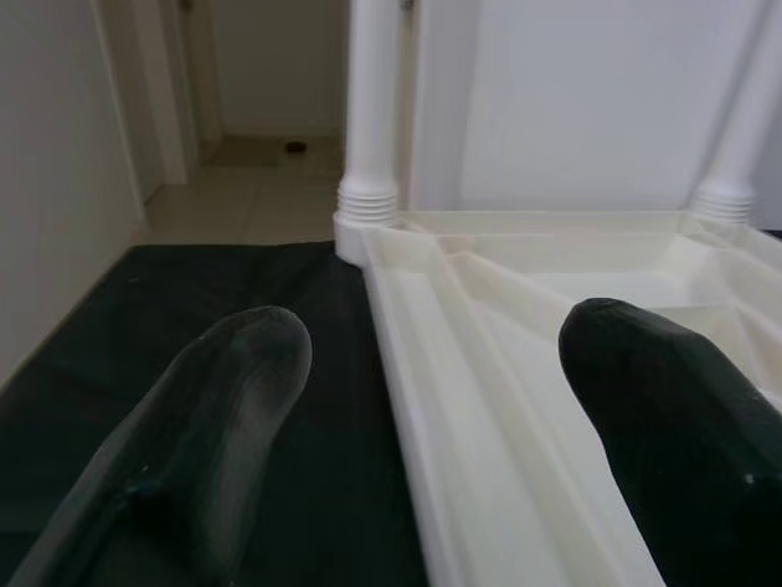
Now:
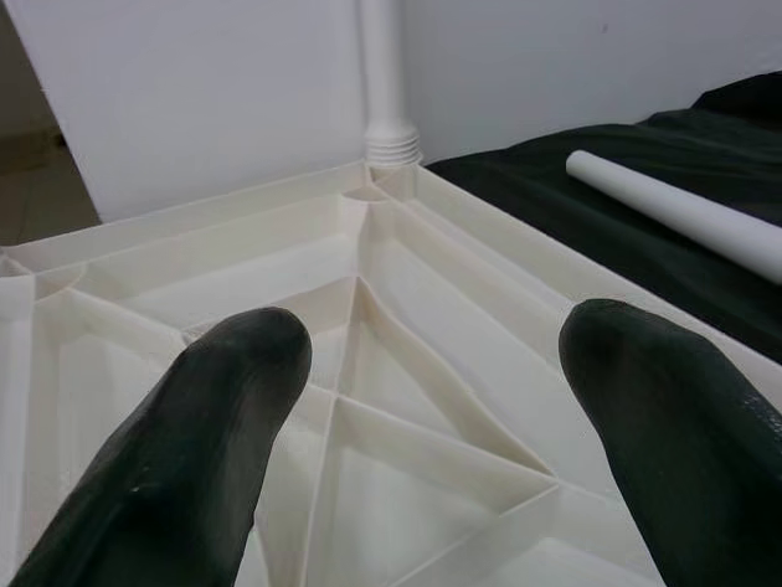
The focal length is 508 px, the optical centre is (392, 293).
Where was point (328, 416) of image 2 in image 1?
hidden
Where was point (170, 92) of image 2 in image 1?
[555, 116]
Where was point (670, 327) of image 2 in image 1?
on the gripper
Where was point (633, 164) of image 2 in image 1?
out of view
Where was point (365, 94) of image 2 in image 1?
[709, 153]
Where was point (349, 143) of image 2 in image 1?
[677, 193]
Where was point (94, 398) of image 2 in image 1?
[513, 343]
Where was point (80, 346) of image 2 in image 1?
[482, 300]
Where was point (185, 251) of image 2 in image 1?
[548, 248]
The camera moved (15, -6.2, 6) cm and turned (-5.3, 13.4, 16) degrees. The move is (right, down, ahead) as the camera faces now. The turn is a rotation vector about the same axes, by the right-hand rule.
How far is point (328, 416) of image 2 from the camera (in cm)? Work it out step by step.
In image 1: hidden, so can't triangulate
Estimated depth ≈ 22.9 cm
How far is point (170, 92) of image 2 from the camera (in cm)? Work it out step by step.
In image 1: (555, 116)
Lens distortion: small
Corrected for the turn = (555, 116) rotated by (5.3, -13.4, -16) degrees = (375, 47)
Shift in x = 375 − 170 = 205 px
Pixels from centre = 375 − 392 = -17 px
Depth = (focal length × move right − pixels from centre × move ahead) ÷ shift = (508 × 15 − (-17) × 6) ÷ 205 = (7620 − (-102)) ÷ 205 = 7722 ÷ 205 = 37.7 cm
